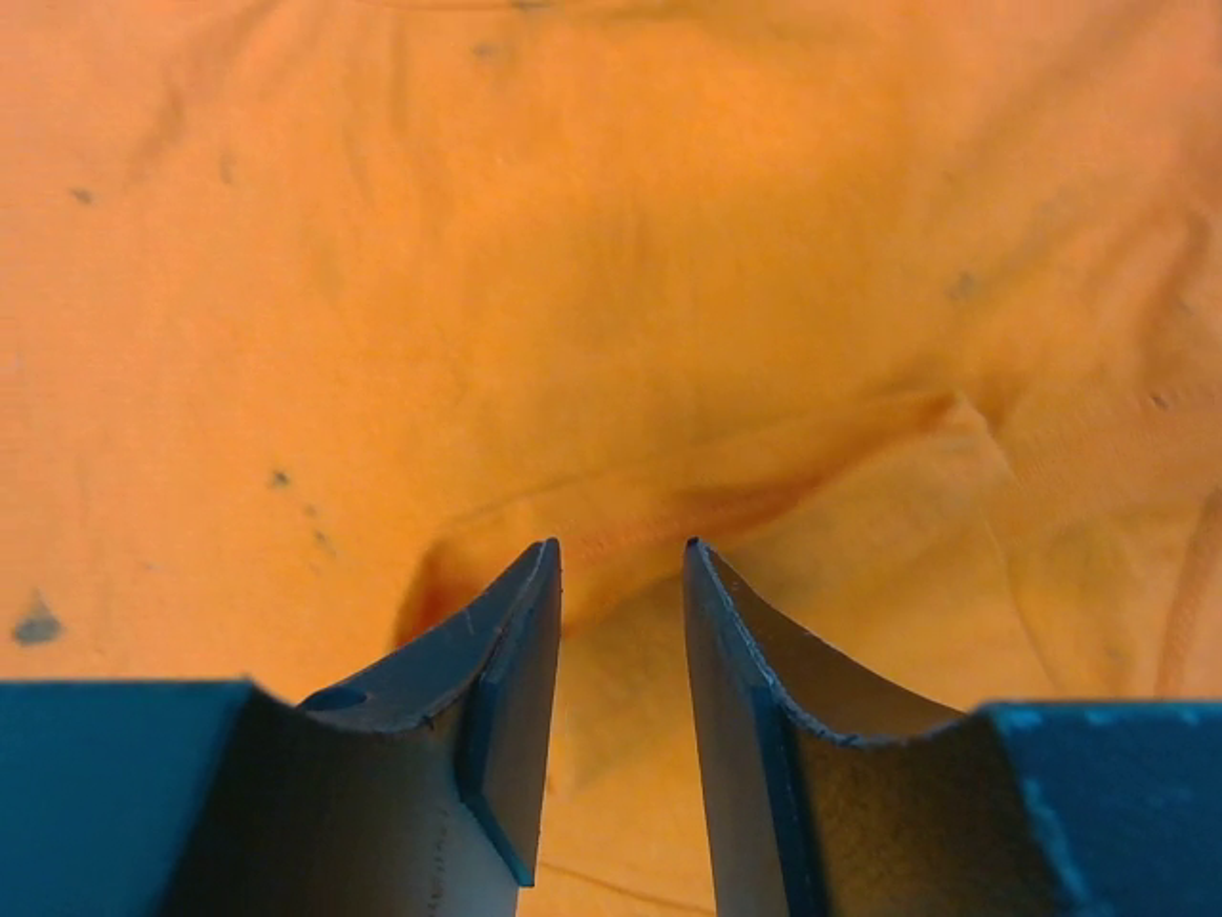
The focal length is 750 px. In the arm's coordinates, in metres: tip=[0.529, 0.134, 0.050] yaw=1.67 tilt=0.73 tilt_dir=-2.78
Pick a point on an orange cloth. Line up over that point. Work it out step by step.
Orange cloth: at (392, 291)
Where the gripper would land: (651, 522)
Gap right in the image ≈ -0.064 m
Gap up in the image ≈ 0.055 m
Image right, in the arm's axes = (cos(yaw), sin(yaw)) = (cos(1.67), sin(1.67)) = (-0.099, 0.995)
Image up, in the arm's axes = (-sin(yaw), cos(yaw)) = (-0.995, -0.099)
Move = gap right · image right + gap up · image up = -0.064 · (-0.099, 0.995) + 0.055 · (-0.995, -0.099) = (-0.048, -0.069) m
New position = tip + move = (0.529, 0.134) + (-0.048, -0.069) = (0.481, 0.065) m
Distance to move = √((-0.048)² + (-0.069)²) = 0.084 m
Lined up already (within 0.02 m)? 0.084 ≥ 0.02, so no
